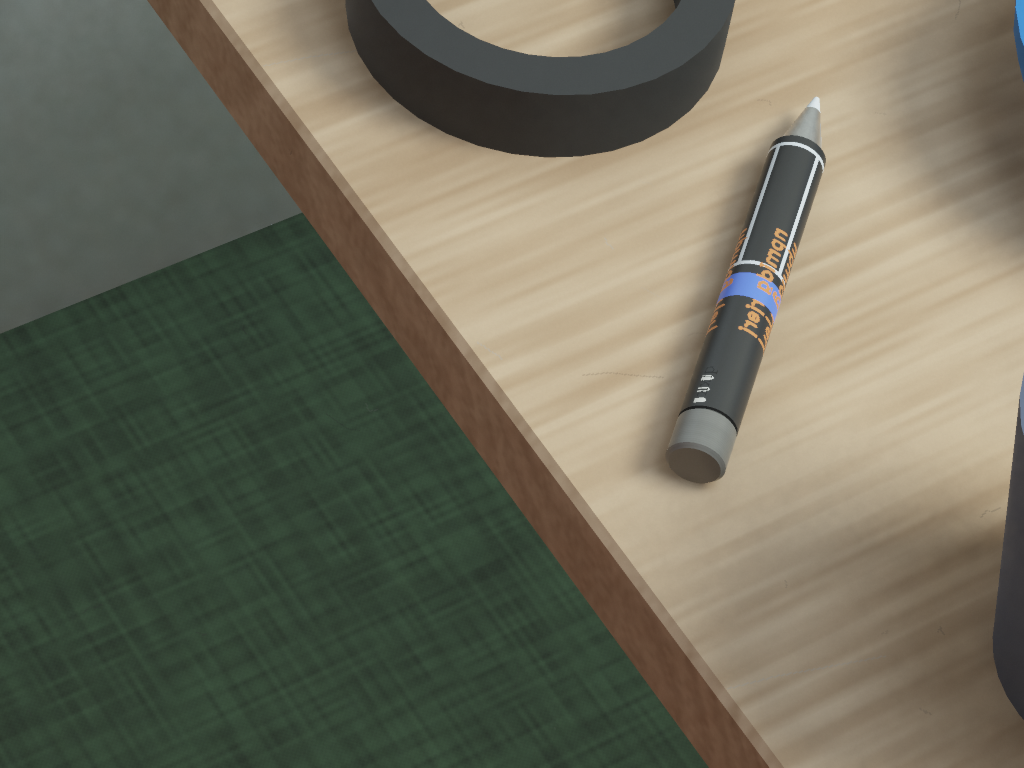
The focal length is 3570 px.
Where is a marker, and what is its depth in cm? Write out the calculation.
Pixel: (748, 303)
Edges: (725, 280), (781, 298)
Size in pixels = sqrt((781 - 725)^2 + (298 - 280)^2) = 59 px
Real size ≈ 1.5 cm
Distance = focal length * real size / size in pixels = 3570 * 1.5 / 59 = 90.8 cm
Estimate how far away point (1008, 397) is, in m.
0.888
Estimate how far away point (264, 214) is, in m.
1.679
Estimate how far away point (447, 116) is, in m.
0.916
